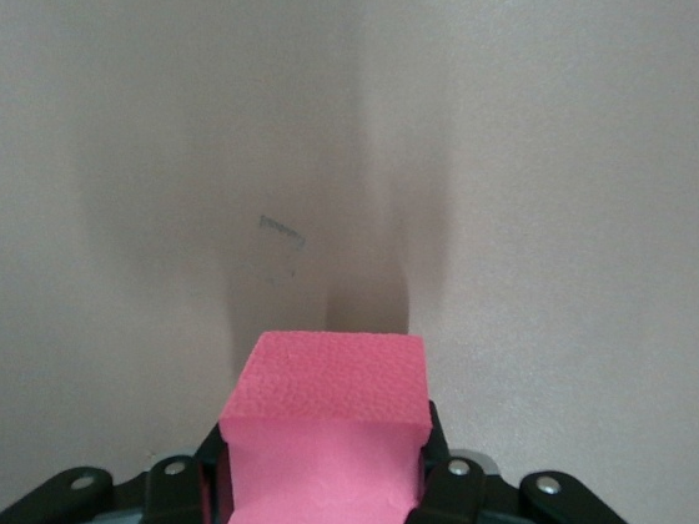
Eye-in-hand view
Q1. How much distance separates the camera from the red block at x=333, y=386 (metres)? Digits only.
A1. 0.137

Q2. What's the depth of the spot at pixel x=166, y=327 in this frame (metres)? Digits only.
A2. 0.206

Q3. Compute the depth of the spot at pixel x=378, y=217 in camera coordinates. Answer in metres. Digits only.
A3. 0.189

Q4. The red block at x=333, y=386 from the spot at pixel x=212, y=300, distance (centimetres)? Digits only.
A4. 8.5

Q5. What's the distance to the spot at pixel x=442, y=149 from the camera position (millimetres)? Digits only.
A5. 181

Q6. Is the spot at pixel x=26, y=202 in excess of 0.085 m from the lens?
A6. Yes

